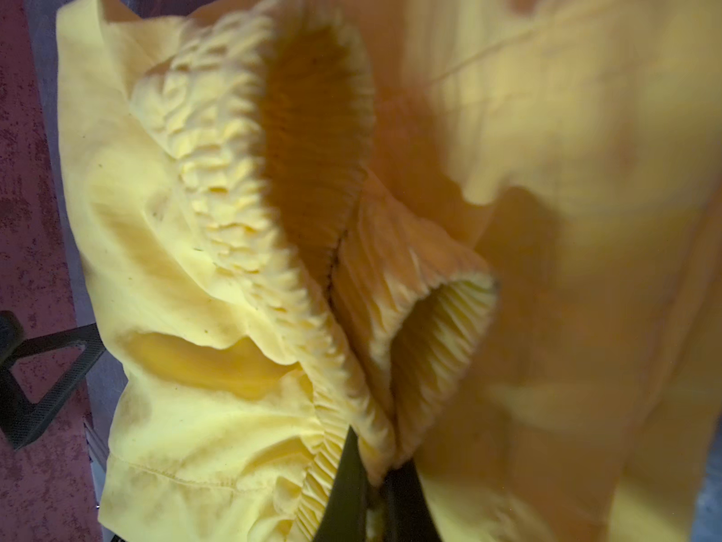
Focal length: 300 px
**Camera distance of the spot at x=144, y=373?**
5.5 inches from the camera.

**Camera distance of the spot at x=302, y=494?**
4.3 inches from the camera.

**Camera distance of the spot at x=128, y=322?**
5.8 inches from the camera.

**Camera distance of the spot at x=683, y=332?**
2.6 inches from the camera.

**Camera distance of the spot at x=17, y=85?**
15.3 inches from the camera.

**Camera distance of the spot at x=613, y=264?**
2.7 inches from the camera.

